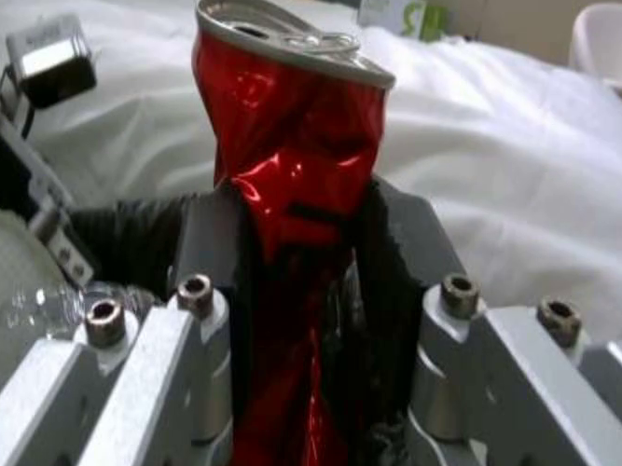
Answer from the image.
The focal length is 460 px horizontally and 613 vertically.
(1) the depth at the spot at pixel (296, 361)?
Solution: 12.1 cm
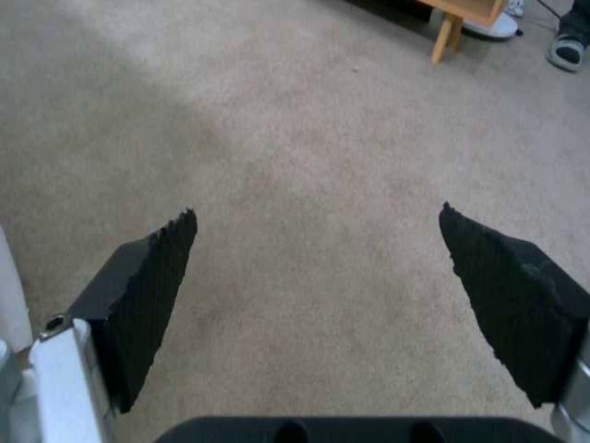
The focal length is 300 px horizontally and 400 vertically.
(2) the depth at the spot at pixel (533, 231)?
Solution: 68.4 cm
